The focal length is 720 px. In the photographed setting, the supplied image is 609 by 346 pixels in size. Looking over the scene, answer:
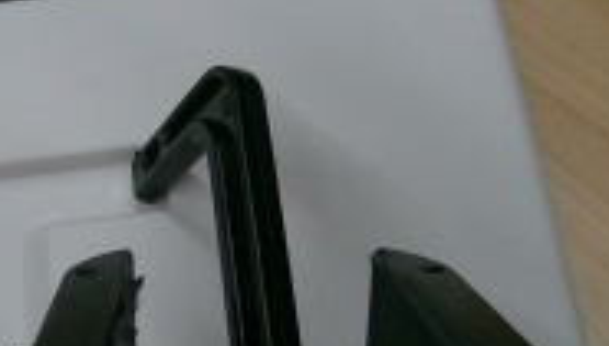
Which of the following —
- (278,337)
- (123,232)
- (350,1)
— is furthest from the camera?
(350,1)

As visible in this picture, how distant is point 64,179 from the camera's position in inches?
6.35

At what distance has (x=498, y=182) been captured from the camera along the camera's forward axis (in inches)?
6.44

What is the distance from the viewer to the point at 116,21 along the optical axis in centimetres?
17.3

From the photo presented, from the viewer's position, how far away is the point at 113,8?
0.17 metres

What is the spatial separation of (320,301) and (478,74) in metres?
0.06

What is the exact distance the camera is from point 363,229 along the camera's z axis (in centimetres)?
15.8

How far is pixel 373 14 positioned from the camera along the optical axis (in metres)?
0.18

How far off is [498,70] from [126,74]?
85 millimetres

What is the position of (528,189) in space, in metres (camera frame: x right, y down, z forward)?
(0.047, 0.004, 0.163)

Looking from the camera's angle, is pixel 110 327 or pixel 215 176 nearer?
pixel 110 327

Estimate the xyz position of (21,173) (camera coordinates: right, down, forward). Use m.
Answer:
(-0.066, 0.000, 0.160)

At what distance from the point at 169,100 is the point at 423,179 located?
6.0 cm

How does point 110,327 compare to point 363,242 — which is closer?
point 110,327

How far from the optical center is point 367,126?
0.547ft

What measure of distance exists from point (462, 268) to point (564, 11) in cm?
9.0

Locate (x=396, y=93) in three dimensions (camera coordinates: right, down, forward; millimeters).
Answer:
(20, -17, 170)

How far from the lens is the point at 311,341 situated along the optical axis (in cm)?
14.9

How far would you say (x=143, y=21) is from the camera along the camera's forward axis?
0.17 metres

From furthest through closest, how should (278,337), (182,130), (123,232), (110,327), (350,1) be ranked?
(350,1) > (123,232) > (182,130) > (278,337) > (110,327)

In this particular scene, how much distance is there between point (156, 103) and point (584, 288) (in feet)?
0.36

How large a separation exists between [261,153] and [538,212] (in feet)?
0.24

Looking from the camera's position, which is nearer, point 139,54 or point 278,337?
point 278,337
